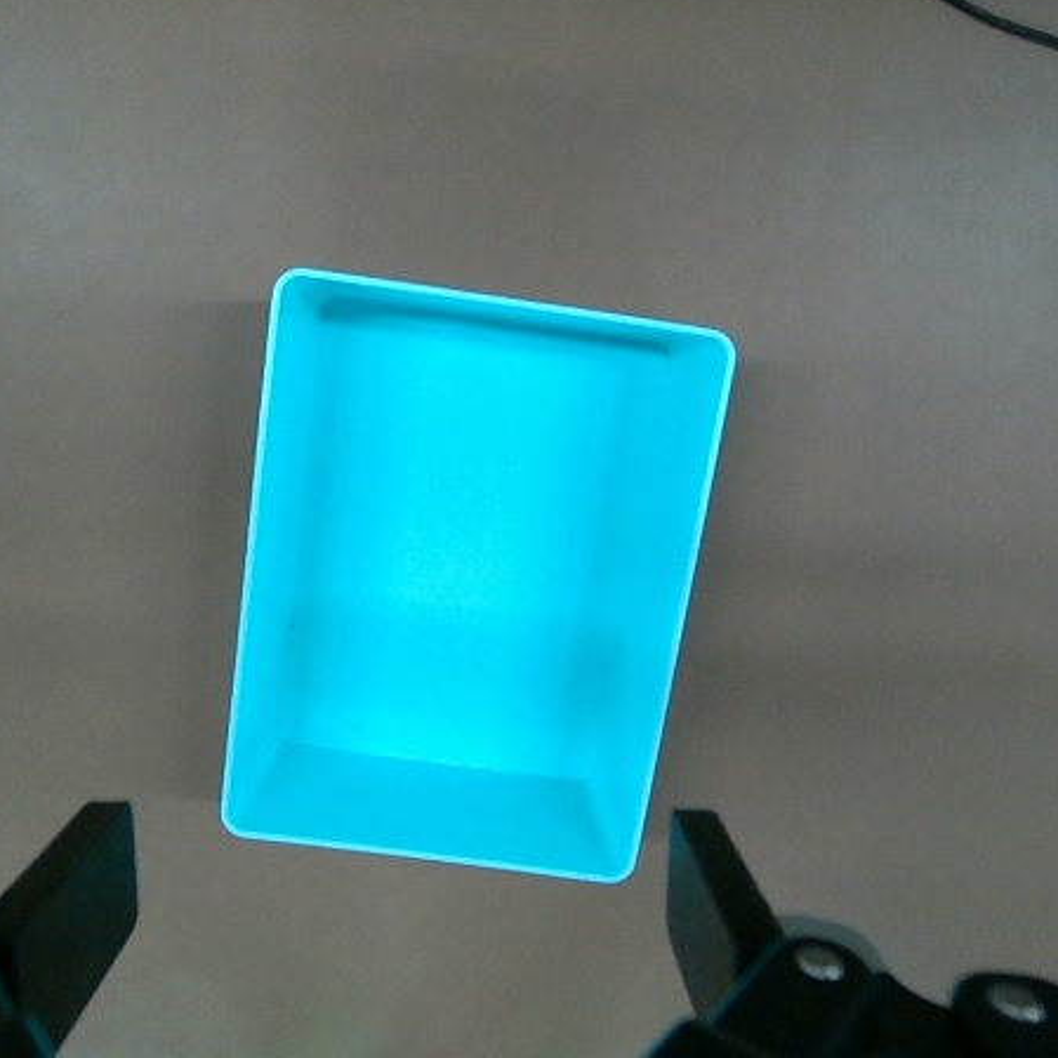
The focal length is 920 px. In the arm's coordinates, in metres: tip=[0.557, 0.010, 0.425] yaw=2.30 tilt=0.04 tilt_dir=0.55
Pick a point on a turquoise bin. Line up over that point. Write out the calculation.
Turquoise bin: at (488, 467)
Spot straight below the gripper: (451, 486)
Gap right in the image ≈ 0.023 m
Gap up in the image ≈ 0.011 m
Image right, in the arm's axes = (cos(yaw), sin(yaw)) = (cos(2.30), sin(2.30)) = (-0.666, 0.746)
Image up, in the arm's axes = (-sin(yaw), cos(yaw)) = (-0.746, -0.666)
Move = gap right × image right + gap up × image up = 0.023 × (-0.666, 0.746) + 0.011 × (-0.746, -0.666) = (-0.024, 0.010) m
New position = tip + move = (0.557, 0.010) + (-0.024, 0.010) = (0.533, 0.020) m
Distance to move = √((-0.024)² + 0.010²) = 0.026 m
Lined up already (within 0.02 m)? 0.026 ≥ 0.02, so no
